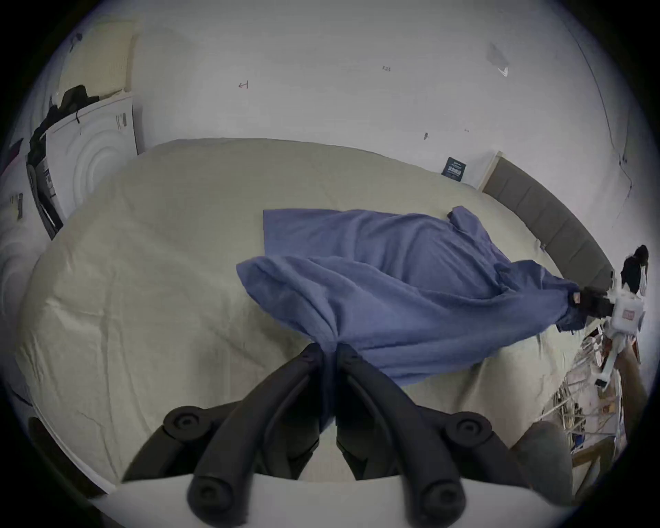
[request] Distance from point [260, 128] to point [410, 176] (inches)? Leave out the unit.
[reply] 29.4
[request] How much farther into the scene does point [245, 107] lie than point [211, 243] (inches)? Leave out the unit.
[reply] 16.4
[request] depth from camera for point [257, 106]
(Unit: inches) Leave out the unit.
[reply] 26.9
